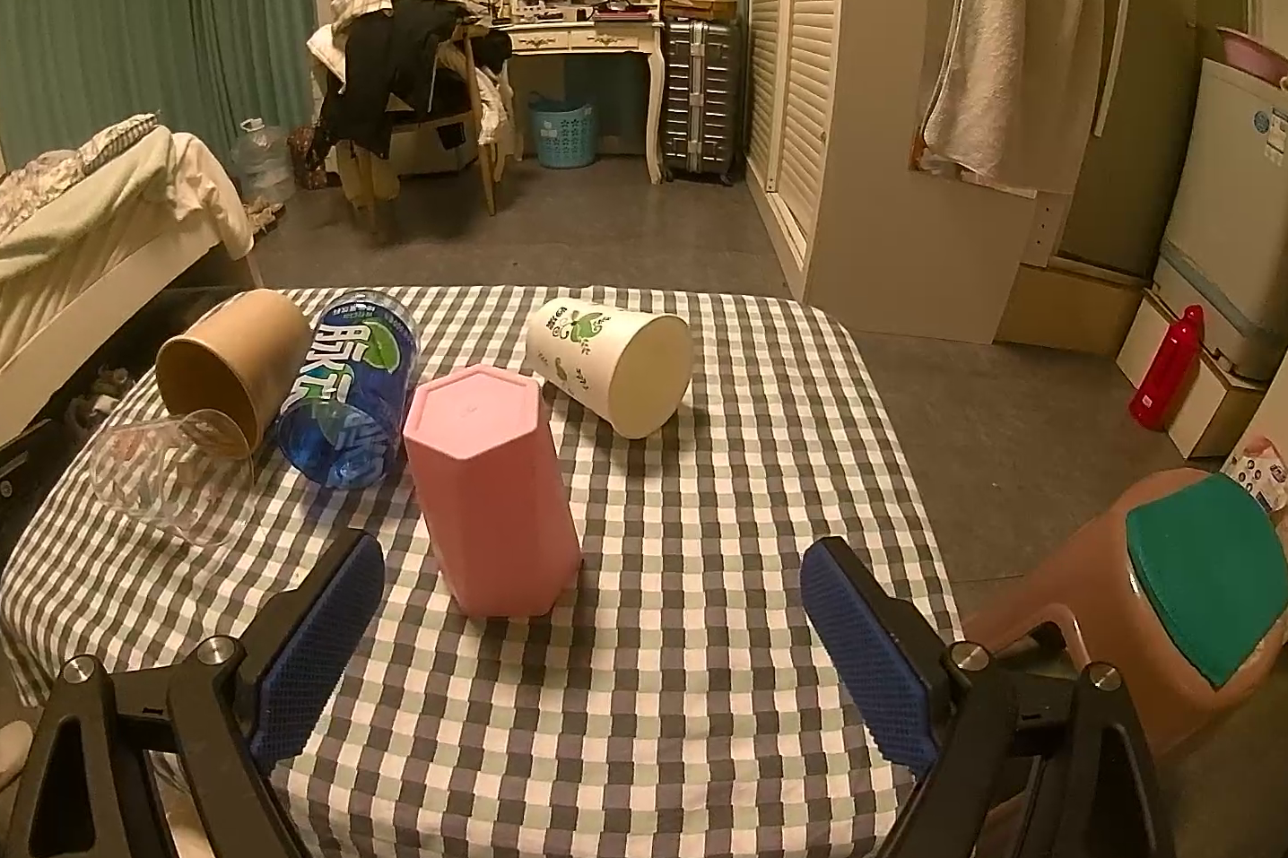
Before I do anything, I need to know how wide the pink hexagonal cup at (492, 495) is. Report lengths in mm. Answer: 54
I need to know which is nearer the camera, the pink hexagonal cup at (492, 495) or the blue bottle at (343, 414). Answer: pink hexagonal cup
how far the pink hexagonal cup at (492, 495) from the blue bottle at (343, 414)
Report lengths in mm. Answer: 112
